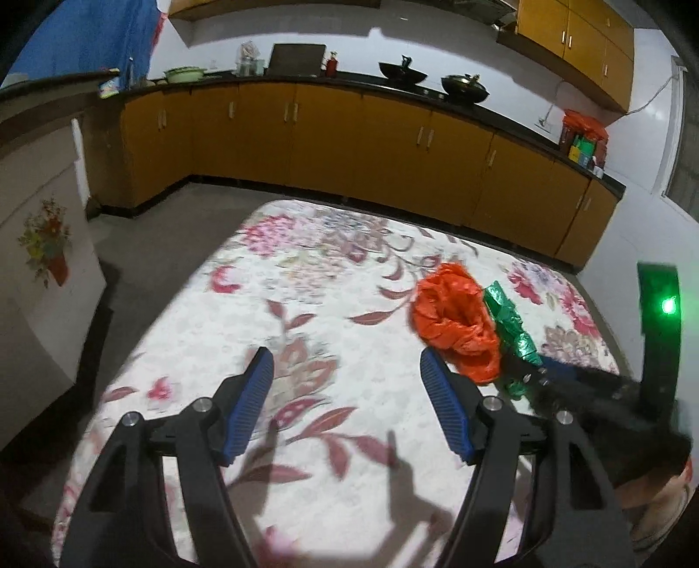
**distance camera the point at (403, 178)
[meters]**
1.427

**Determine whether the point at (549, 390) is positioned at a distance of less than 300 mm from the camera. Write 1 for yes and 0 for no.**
1

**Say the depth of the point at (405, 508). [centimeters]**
11.5

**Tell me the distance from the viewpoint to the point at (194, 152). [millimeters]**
1459

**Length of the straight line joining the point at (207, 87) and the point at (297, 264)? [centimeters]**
172.8

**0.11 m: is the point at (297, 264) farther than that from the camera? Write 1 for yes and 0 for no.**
1

